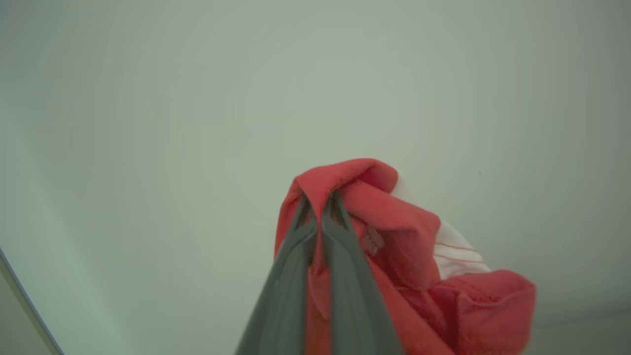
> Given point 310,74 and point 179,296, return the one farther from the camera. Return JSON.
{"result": "point 179,296"}
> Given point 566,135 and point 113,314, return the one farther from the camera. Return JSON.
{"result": "point 113,314"}
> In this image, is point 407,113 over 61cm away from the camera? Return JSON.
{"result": false}
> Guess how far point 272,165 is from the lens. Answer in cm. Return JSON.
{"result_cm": 48.4}
